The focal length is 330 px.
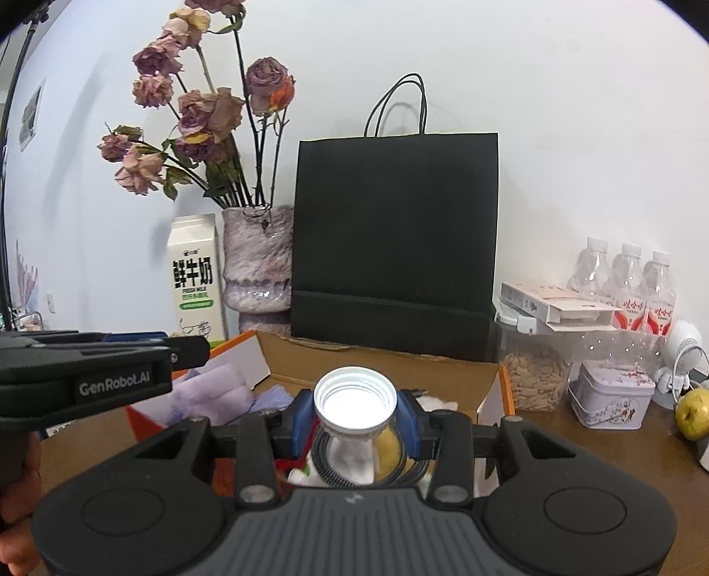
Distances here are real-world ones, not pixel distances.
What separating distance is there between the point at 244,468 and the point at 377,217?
340 millimetres

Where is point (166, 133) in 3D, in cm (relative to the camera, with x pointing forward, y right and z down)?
(55.0, -41.6, -41.0)

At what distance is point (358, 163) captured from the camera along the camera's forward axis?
358mm

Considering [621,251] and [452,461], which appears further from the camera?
[621,251]

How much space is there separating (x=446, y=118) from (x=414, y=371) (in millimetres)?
354

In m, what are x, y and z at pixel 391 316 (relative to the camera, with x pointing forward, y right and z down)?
(0.387, 0.041, -0.004)

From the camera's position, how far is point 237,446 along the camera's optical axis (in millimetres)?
74

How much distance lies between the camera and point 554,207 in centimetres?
38.3

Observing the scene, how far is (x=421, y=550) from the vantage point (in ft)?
0.137

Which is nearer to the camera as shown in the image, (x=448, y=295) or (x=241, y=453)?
(x=241, y=453)

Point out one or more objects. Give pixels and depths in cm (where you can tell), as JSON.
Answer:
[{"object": "pear", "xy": [694, 412]}, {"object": "white ribbed bottle cap", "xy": [355, 401], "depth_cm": 14.2}, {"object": "coiled cable", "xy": [326, 463]}, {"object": "small tin", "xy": [612, 399], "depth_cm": 29.5}]

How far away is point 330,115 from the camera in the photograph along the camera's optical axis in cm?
44.5

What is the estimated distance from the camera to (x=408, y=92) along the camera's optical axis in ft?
1.309

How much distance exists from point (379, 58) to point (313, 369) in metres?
0.480

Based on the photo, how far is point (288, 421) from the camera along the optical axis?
0.338 feet

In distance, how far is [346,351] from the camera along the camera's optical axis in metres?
0.398

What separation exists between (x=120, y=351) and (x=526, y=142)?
49.5 cm

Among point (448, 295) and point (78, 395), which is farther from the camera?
point (448, 295)
